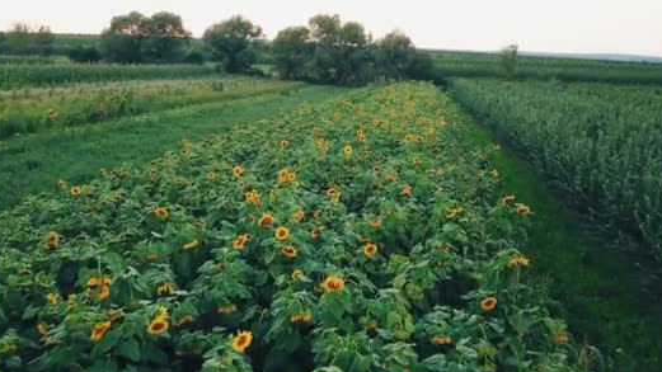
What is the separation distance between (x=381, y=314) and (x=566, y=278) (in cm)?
492

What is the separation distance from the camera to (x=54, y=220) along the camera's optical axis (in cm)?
517

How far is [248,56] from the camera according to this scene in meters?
60.6

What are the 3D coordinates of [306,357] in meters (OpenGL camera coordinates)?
(-0.14, -0.97, -3.14)

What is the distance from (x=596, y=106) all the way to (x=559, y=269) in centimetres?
1382

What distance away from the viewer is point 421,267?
357 cm

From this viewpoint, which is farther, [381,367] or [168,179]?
[168,179]

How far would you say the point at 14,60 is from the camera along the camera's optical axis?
4626cm

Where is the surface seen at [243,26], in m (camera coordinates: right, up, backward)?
(-9.95, 18.17, -62.19)

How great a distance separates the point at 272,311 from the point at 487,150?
301 inches

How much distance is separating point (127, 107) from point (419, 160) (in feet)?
52.9

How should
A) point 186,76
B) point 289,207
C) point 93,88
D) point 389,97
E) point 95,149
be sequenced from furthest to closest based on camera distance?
point 186,76 > point 93,88 > point 389,97 > point 95,149 > point 289,207

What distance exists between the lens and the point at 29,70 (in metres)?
30.1

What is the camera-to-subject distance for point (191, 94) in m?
28.0

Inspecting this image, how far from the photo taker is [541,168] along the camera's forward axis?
13.0 m

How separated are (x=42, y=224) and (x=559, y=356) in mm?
4631

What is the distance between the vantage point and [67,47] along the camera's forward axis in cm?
6916

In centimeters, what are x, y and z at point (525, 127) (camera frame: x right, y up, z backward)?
(520, 157, -1496)

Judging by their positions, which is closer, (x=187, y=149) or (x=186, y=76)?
(x=187, y=149)

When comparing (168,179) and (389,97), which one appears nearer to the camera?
(168,179)

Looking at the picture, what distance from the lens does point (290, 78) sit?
58.6 metres

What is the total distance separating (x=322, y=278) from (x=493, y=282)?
115 cm

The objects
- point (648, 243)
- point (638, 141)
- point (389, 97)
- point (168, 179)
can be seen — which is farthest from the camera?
point (389, 97)
